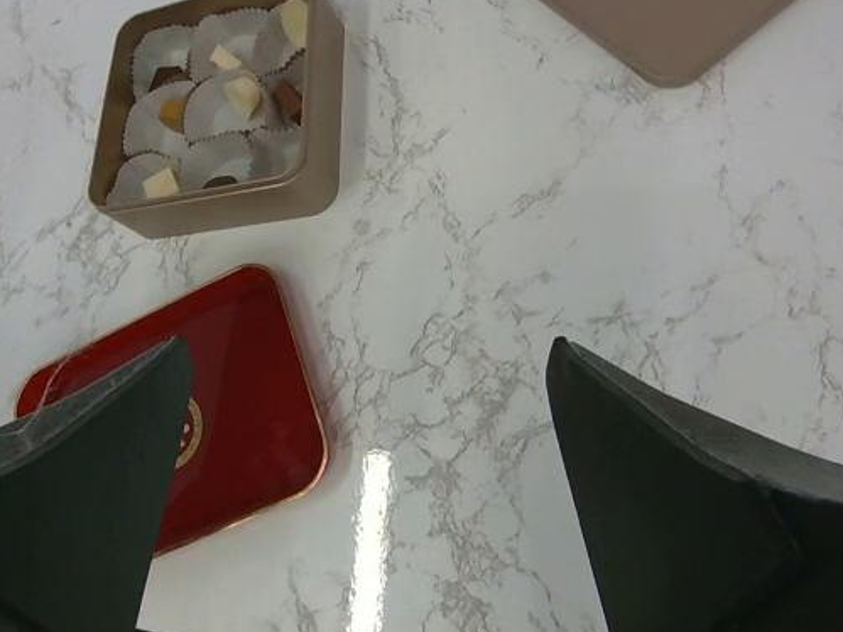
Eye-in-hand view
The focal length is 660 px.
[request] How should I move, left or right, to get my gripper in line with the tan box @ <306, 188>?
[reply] left
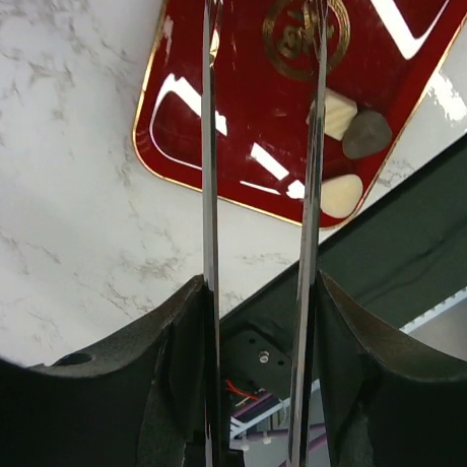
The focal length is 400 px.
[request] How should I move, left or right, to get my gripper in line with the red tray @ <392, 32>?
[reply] right
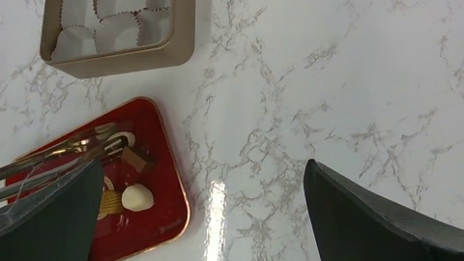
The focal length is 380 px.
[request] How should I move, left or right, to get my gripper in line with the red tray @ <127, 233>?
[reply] left
